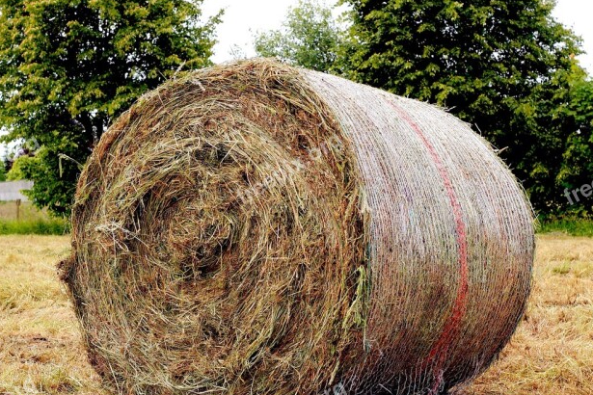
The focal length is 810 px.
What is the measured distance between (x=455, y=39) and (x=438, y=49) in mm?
758

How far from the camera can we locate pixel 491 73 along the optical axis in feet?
79.0

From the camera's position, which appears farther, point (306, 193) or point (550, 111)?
point (550, 111)

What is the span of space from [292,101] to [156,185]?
1.26m

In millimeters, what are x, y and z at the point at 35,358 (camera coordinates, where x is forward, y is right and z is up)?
(6613, -2131, -1318)

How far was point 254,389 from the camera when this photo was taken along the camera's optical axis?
4.99 m

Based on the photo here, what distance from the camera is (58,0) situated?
24.8m

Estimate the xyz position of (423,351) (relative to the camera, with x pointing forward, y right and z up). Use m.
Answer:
(5.05, 0.80, -0.97)

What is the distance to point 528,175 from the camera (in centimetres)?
2397

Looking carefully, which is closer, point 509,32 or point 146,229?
point 146,229

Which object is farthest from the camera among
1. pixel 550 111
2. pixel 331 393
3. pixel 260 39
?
pixel 260 39

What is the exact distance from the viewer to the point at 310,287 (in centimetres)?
478

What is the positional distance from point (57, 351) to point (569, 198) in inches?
745

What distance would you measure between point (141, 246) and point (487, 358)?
8.53 feet

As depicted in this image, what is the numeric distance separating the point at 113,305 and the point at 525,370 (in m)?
3.17

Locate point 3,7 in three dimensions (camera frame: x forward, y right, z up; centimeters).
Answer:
(2701, -972, 632)

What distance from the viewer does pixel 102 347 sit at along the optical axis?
5.84 metres

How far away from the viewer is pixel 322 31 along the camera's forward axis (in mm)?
43864

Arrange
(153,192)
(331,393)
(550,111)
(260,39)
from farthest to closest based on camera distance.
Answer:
1. (260,39)
2. (550,111)
3. (153,192)
4. (331,393)

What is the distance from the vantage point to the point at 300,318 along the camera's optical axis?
4847 millimetres

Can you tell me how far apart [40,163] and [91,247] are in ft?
71.6

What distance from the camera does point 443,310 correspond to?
16.4 ft

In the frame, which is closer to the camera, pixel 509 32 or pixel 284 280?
pixel 284 280
